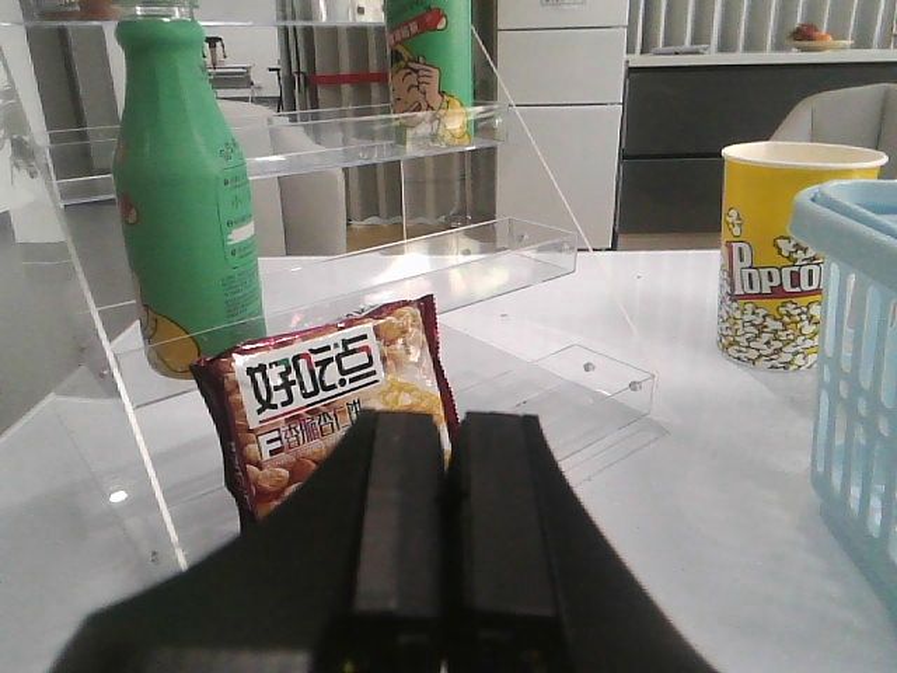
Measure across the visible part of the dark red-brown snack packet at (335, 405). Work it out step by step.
Actual size ≈ 13.4 cm
Opposite edges: (220, 441), (443, 373)
Size in the image = sqrt((443 - 220)^2 + (441 - 373)^2) = 233 px
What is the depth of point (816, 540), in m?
0.394
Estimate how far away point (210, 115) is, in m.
0.348
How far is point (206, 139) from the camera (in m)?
0.345
